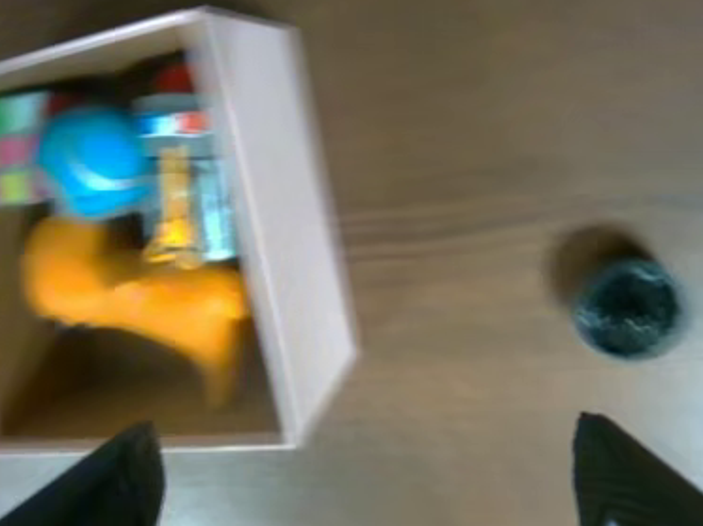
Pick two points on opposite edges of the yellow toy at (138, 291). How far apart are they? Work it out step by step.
Real span ≈ 13.4 cm
Endpoints: (31, 234), (240, 346)
Apparent span = √((240 - 31)² + (346 - 234)²) = 237 px
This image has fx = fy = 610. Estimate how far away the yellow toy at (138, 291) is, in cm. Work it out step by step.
Distance from the camera = focal length · real span / apparent span = 610 · 13.4 / 237 = 34.5 cm
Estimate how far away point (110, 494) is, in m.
0.077
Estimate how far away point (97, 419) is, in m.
0.331
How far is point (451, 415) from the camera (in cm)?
35.3
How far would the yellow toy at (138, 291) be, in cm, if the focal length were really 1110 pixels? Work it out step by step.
Distance from the camera = focal length · real span / apparent span = 1110 · 13.4 / 237 = 62.8 cm
